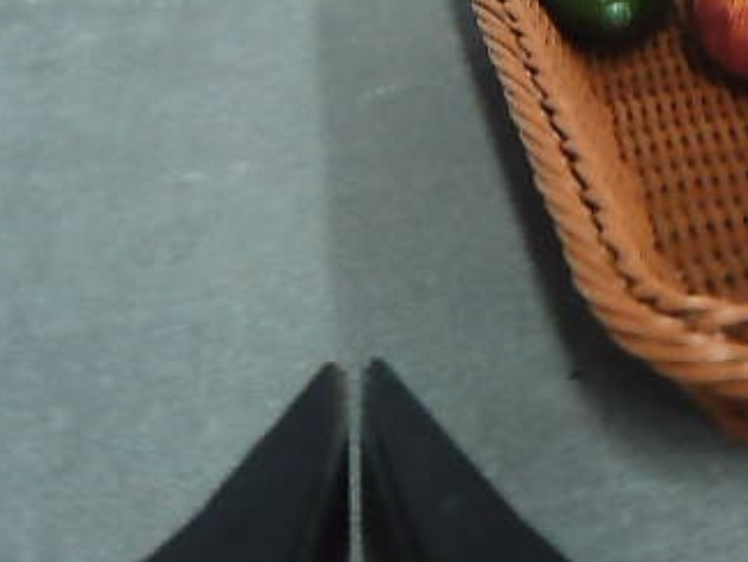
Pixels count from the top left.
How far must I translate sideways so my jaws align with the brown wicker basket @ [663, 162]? Just about 9.4 cm to the right.
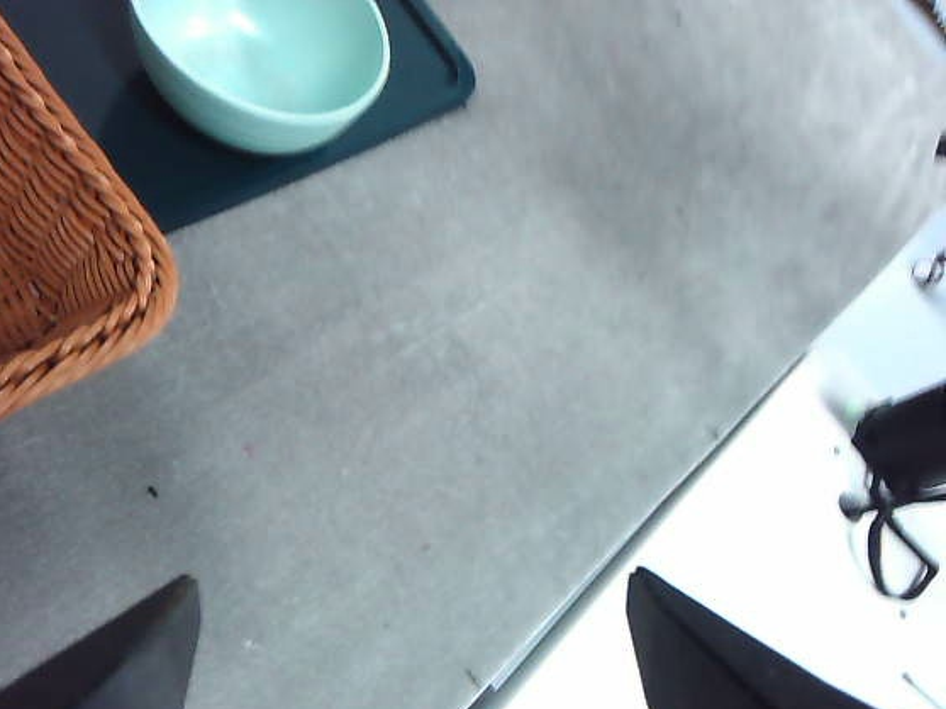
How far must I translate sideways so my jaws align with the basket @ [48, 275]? Just about 14.5 cm to the left.
